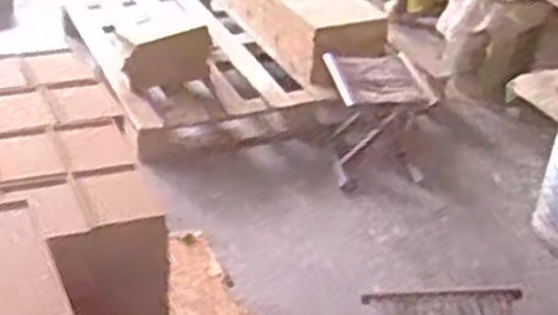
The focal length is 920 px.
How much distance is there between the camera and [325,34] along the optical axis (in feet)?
9.346

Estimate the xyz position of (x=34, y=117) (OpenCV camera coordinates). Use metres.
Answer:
(-0.428, -0.071, 1.578)

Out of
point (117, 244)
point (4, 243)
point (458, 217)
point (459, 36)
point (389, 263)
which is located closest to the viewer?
point (4, 243)

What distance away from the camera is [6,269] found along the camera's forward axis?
1068 mm

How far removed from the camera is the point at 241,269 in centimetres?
241.2

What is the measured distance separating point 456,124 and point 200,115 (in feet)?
2.528

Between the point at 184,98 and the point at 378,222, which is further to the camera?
the point at 184,98

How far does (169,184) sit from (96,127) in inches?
44.97

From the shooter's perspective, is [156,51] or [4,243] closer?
[4,243]

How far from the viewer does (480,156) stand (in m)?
2.635

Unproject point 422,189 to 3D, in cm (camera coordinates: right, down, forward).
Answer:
(40.4, 9.0, 263.9)

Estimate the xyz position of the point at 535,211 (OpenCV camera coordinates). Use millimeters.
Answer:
(666, 141, 2453)

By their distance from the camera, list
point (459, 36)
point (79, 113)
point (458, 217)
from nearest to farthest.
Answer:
point (79, 113), point (458, 217), point (459, 36)

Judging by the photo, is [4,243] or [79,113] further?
[79,113]

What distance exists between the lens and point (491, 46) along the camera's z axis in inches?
112.79

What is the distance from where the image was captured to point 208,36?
2920 millimetres

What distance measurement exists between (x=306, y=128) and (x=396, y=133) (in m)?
0.293

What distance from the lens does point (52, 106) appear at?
62.80 inches

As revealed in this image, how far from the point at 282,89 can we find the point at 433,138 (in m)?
0.486

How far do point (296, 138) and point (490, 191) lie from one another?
0.602 meters

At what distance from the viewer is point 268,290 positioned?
2358mm

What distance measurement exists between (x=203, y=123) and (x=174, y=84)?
15.1cm

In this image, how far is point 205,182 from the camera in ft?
8.837
